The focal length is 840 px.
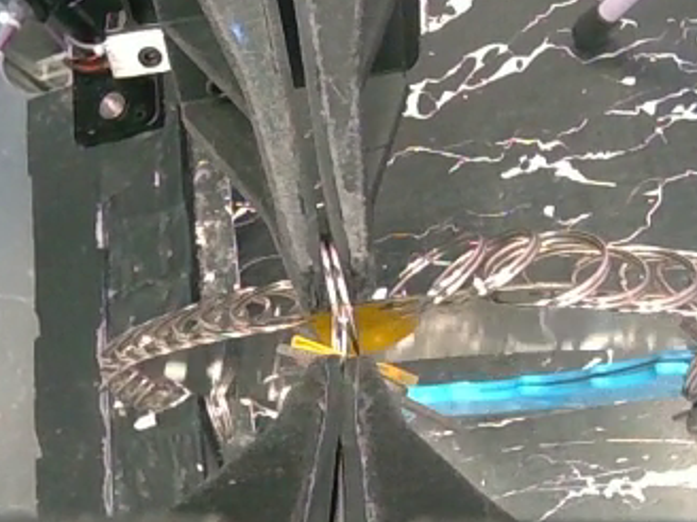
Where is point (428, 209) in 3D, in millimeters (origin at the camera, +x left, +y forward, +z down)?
(-48, 502, -31)

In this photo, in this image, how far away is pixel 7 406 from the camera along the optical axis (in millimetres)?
561

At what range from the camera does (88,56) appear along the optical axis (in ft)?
1.99

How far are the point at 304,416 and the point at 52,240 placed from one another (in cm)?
51.9

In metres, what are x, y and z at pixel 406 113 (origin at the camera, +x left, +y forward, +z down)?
(-0.037, 0.526, -0.093)

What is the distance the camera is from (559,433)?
0.44m

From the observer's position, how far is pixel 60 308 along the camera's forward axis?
56.8 centimetres

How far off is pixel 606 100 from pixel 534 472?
0.713ft

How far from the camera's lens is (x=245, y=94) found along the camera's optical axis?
0.498ft

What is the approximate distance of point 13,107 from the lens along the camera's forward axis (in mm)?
635

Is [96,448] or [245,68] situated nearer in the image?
[245,68]

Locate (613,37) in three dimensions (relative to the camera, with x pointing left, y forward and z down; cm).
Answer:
(-15.8, 49.6, -13.4)

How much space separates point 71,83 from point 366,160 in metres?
0.50

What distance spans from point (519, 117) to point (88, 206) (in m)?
0.30

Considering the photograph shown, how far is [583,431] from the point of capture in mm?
439

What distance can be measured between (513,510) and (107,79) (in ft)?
1.33

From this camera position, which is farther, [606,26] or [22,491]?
[22,491]

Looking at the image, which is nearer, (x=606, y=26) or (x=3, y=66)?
(x=606, y=26)

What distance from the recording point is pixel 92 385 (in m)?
0.54

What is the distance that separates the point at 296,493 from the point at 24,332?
535 mm

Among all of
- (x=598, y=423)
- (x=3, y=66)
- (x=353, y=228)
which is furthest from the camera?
(x=3, y=66)

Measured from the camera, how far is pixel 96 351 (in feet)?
1.80

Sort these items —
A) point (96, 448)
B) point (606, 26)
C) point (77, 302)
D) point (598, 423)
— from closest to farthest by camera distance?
point (598, 423)
point (606, 26)
point (96, 448)
point (77, 302)
